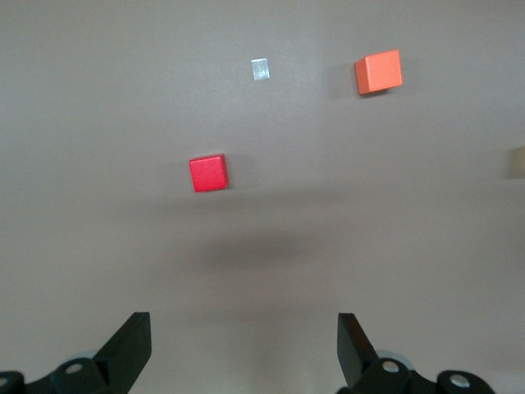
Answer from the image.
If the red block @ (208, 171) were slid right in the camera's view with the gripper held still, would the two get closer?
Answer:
yes
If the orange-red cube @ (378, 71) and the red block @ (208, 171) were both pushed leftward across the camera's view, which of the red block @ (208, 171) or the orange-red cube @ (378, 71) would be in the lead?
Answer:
the red block
